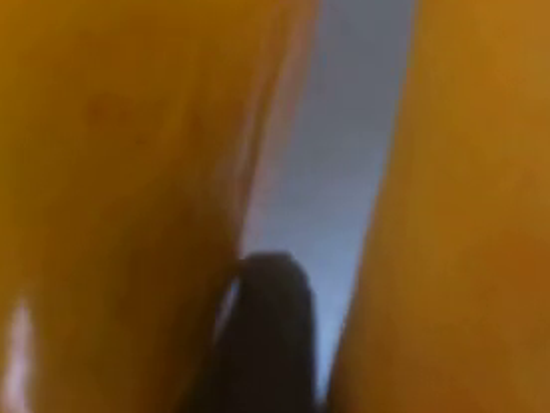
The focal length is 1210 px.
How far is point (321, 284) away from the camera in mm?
108

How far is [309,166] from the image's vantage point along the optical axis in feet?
0.542

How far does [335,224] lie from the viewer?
6.66 inches

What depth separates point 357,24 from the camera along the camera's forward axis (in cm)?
15.7

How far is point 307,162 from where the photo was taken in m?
0.165
